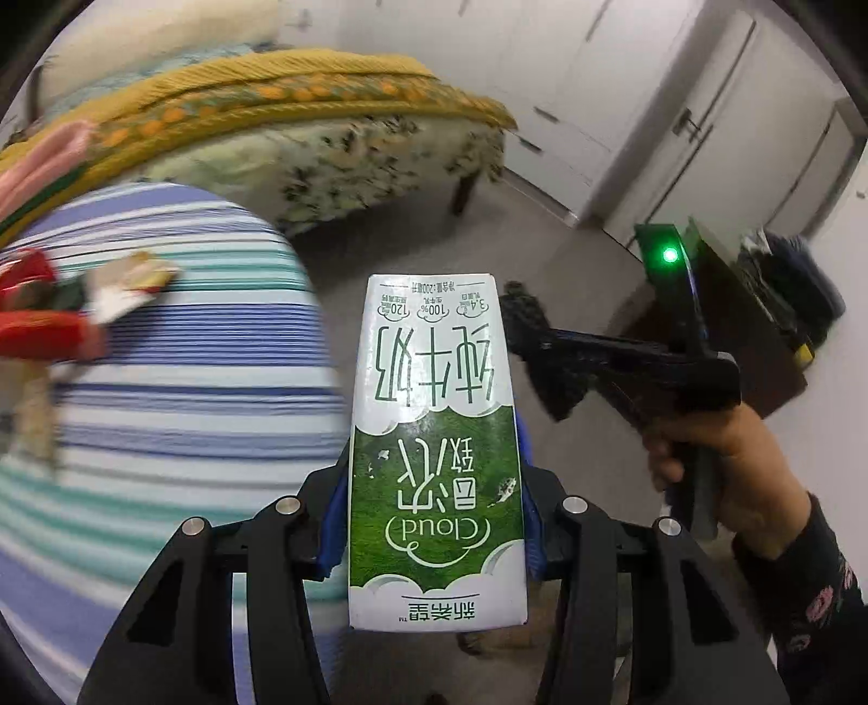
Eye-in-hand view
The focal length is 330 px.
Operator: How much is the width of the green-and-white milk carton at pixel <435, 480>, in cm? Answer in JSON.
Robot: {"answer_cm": 5.1}
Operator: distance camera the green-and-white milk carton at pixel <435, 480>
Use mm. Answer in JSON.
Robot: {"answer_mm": 93}
